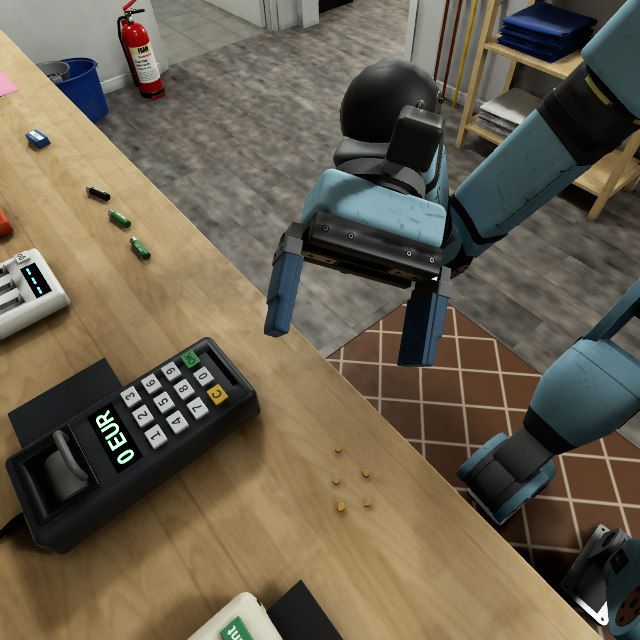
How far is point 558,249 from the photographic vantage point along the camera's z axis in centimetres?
196.9

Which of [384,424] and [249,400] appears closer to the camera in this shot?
[249,400]

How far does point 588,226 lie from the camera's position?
205.1 centimetres

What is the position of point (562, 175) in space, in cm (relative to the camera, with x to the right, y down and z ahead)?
(28.4, -16.9, 53.5)

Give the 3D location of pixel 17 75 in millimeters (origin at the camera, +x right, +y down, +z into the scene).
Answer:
(-743, -601, 1124)

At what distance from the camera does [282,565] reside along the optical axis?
457 mm

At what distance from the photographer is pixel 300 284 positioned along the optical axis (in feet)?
6.19

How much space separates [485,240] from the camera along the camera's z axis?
2.094 feet

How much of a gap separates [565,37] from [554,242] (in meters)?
0.81

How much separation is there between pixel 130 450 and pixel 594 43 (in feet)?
2.05

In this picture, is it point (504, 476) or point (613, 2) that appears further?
point (613, 2)

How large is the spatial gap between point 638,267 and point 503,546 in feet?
6.17

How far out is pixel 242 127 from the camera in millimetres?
2628

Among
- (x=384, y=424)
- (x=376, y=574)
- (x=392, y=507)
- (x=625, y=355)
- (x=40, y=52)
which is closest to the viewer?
(x=376, y=574)

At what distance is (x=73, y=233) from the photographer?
76.7 cm

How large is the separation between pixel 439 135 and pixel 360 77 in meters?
0.14

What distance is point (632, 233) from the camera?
6.615ft

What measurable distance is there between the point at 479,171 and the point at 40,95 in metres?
1.02

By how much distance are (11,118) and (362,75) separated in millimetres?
1009

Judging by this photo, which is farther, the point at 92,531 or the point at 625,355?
the point at 625,355

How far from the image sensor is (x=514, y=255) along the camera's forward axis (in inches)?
76.95

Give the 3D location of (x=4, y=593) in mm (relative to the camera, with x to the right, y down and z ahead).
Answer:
(-310, 268, 449)

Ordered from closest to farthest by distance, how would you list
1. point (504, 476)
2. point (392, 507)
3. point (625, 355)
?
point (392, 507)
point (625, 355)
point (504, 476)
